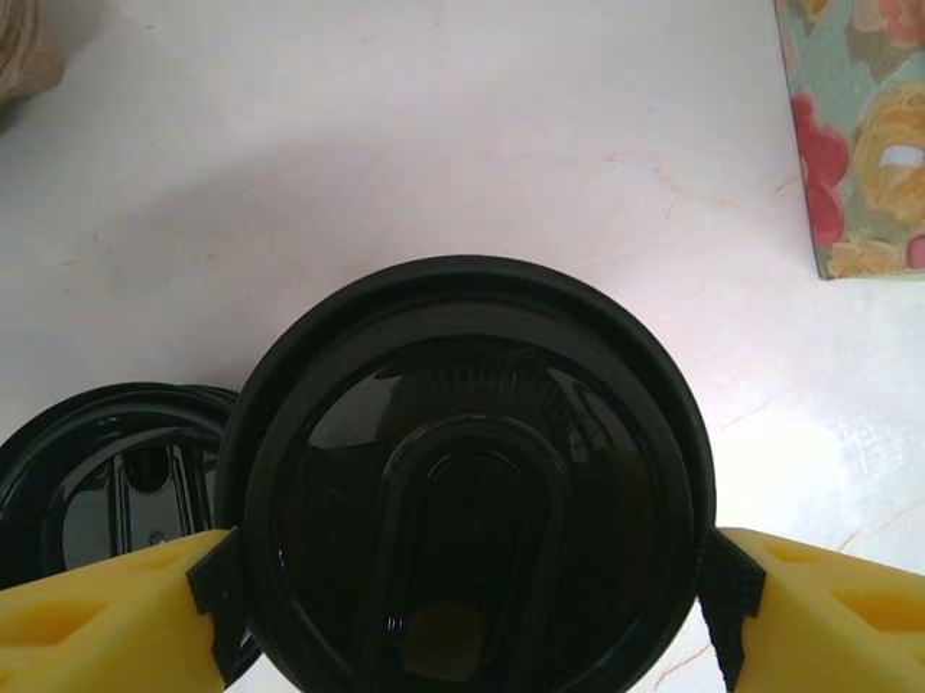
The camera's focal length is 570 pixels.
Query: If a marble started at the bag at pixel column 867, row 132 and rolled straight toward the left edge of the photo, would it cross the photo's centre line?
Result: Yes
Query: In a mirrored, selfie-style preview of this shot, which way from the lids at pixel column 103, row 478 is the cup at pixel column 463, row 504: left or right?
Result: Left
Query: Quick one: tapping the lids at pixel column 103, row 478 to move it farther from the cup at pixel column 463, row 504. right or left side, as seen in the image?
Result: Right
